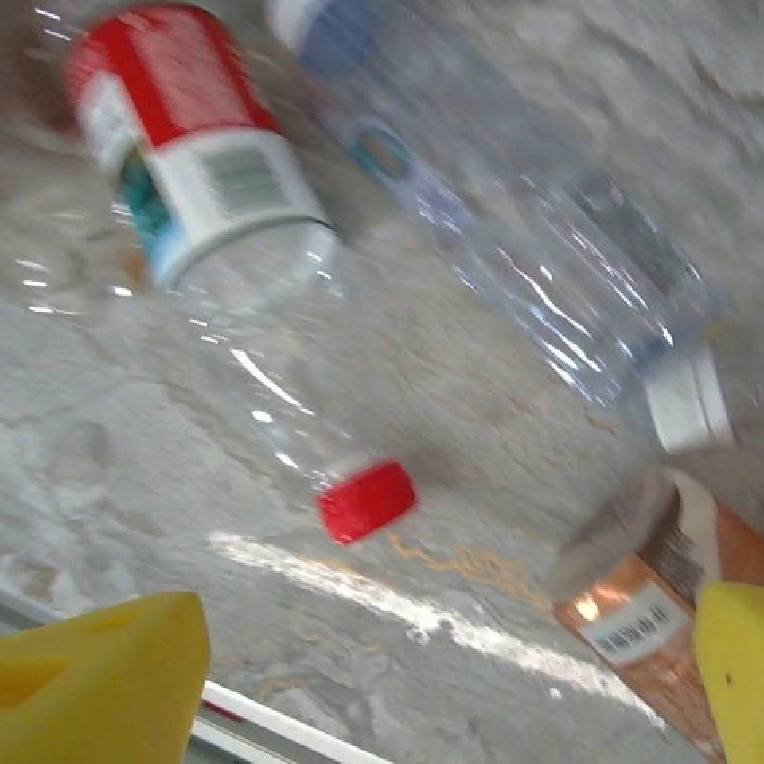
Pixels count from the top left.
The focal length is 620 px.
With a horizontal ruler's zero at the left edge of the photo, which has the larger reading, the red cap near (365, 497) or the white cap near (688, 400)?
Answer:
the white cap
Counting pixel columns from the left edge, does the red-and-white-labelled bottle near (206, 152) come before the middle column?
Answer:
yes
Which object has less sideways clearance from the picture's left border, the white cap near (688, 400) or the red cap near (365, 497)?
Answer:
the red cap
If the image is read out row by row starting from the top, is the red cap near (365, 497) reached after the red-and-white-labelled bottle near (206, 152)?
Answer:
yes
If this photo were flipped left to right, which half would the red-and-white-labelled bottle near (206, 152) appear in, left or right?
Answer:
right
